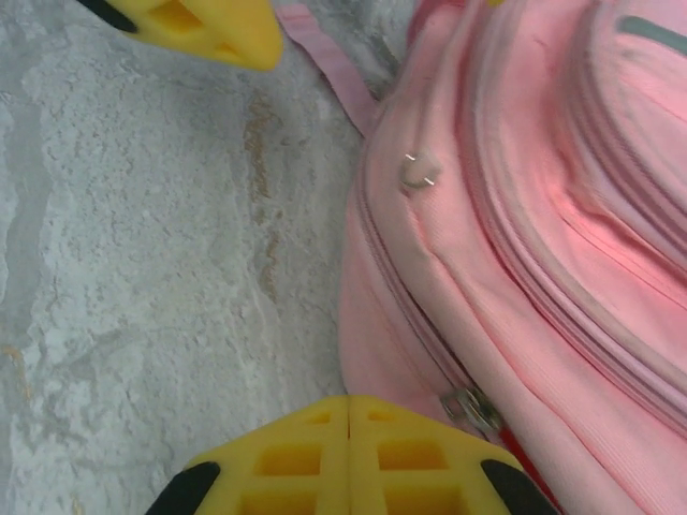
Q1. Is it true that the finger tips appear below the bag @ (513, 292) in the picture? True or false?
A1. True.

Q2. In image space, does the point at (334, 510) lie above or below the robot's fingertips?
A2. Below.

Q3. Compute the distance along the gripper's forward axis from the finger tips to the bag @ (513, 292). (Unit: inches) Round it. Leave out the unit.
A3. 1

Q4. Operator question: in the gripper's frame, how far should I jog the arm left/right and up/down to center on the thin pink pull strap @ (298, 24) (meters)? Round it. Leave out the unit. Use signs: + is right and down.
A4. [-0.03, -0.09]

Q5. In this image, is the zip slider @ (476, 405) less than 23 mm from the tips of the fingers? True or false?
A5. False.

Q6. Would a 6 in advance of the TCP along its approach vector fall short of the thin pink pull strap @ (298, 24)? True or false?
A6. True.

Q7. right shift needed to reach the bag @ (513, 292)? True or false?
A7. True.

